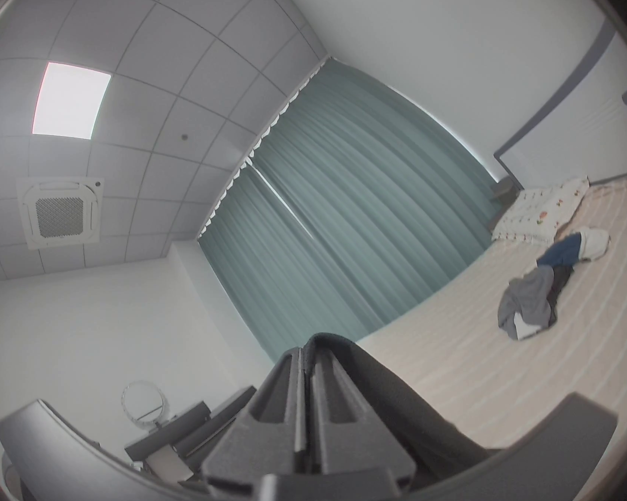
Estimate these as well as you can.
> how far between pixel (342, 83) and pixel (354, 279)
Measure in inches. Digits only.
84.6
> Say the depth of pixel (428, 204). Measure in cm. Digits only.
154.1
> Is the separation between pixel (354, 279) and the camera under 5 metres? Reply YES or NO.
YES
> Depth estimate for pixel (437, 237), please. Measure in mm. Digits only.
1537
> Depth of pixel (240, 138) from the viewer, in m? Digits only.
2.032
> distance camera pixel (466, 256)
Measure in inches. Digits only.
56.5
